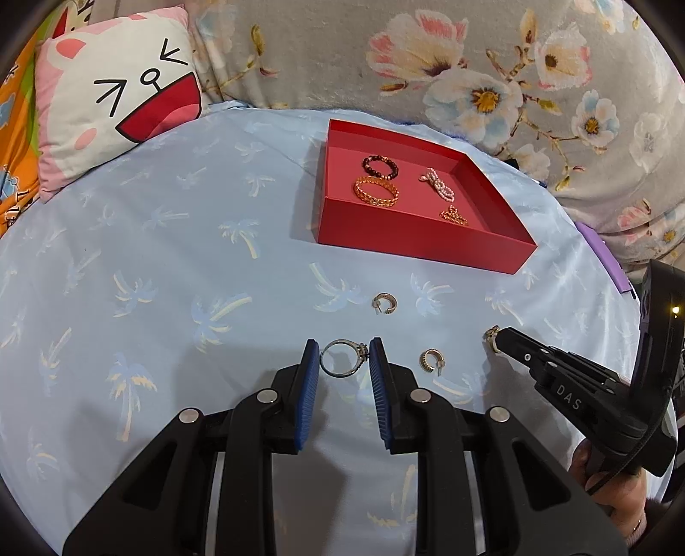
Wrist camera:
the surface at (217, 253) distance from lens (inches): 8
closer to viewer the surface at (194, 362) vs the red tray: surface at (194, 362)
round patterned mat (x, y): no round patterned mat in view
